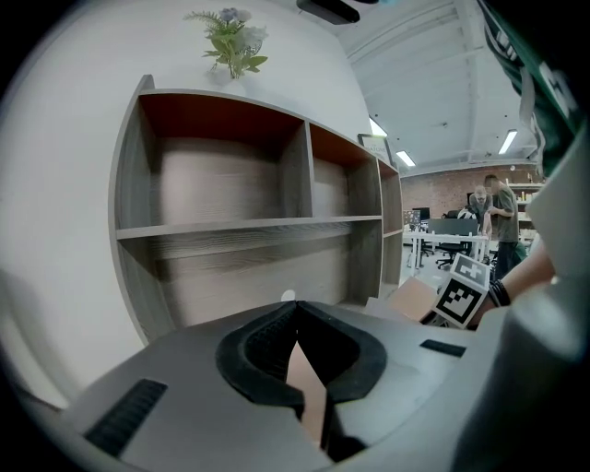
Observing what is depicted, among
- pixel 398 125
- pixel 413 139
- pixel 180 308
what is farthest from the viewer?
pixel 413 139

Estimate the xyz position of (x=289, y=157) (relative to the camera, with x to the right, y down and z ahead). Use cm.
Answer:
(-1.6, -19.2, 32.1)

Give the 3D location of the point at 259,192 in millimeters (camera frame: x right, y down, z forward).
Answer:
(-99, -112, 359)

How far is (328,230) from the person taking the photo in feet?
1.59

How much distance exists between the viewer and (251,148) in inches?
13.29

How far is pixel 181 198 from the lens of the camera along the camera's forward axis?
0.25 meters

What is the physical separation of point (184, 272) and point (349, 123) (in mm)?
908

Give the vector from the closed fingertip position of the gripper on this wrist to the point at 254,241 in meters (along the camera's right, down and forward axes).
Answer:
(-0.112, -0.033, 0.233)

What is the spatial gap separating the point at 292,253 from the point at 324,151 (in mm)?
345

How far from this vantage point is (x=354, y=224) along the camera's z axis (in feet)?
1.83

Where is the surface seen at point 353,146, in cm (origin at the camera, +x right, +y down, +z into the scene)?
(17.9, -27.6, 37.7)

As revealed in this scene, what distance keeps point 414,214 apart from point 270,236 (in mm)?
3161

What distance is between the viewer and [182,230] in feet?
0.51

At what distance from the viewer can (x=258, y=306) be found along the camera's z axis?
1.163 feet

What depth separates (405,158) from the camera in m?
3.03

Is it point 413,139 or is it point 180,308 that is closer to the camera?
point 180,308

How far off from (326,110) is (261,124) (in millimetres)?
443

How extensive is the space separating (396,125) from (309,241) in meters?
3.76

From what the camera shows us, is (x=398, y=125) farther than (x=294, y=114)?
Yes

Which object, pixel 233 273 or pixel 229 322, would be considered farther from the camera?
pixel 233 273

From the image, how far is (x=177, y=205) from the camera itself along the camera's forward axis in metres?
0.25

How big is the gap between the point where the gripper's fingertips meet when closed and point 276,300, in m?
0.32

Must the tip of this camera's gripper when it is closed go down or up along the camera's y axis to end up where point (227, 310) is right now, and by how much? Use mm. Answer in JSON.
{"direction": "down", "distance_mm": 140}

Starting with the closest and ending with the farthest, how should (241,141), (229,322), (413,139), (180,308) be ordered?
(229,322)
(180,308)
(241,141)
(413,139)

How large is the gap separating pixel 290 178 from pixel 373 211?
0.35m

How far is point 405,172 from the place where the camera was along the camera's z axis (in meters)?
4.22

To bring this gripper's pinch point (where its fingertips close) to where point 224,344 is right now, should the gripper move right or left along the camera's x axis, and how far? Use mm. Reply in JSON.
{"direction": "left", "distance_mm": 39}
